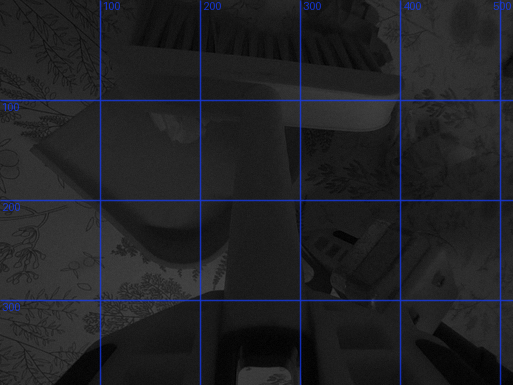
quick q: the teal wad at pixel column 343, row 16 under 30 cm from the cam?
yes
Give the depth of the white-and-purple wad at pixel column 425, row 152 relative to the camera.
Around 29.3 cm.
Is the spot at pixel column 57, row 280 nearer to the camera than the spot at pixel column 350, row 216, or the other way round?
Pretty sure it's the spot at pixel column 57, row 280.
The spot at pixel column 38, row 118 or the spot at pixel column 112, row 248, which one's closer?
The nearer one is the spot at pixel column 38, row 118.
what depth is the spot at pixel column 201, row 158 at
The depth is 23.1 cm.
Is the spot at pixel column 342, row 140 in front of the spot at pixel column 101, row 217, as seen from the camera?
no
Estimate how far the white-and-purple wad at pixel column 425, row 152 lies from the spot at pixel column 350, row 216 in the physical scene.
~9.3 cm
